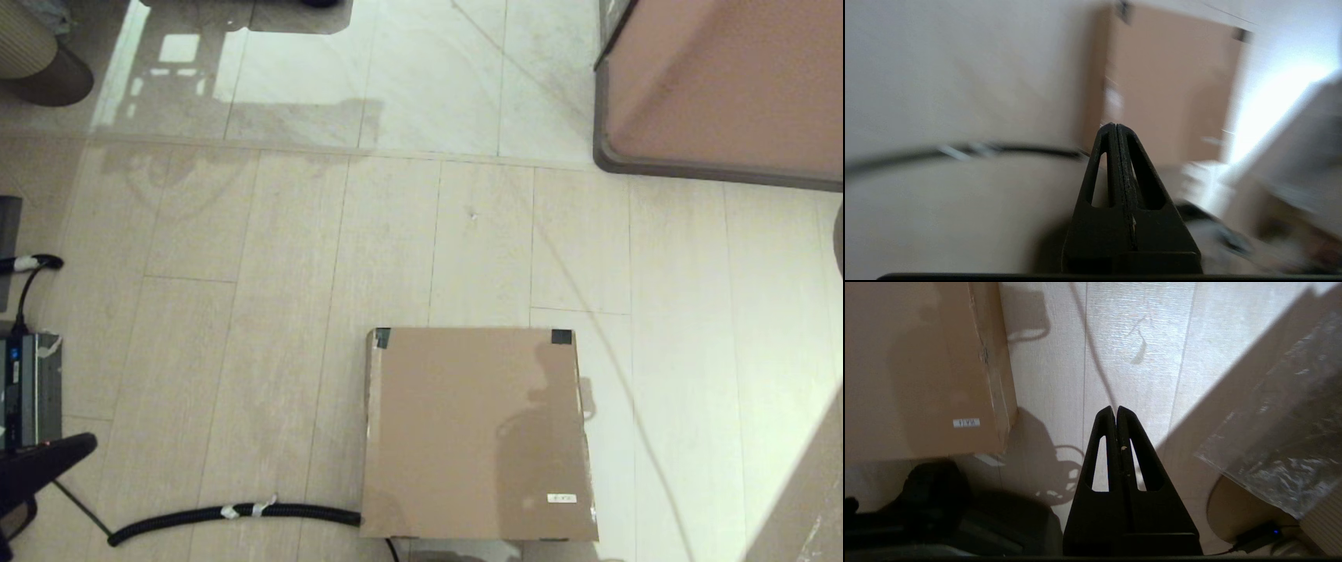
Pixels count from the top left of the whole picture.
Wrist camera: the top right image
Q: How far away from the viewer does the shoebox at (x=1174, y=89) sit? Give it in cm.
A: Approximately 53.8 cm
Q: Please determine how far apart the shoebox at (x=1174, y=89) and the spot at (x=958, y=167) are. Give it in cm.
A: Approximately 49.5 cm
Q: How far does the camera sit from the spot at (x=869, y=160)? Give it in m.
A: Approximately 0.477 m
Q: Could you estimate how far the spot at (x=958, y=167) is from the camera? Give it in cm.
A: Approximately 54.0 cm
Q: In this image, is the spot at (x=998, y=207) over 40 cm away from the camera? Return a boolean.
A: True
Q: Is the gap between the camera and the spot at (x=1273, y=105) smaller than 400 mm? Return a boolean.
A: False
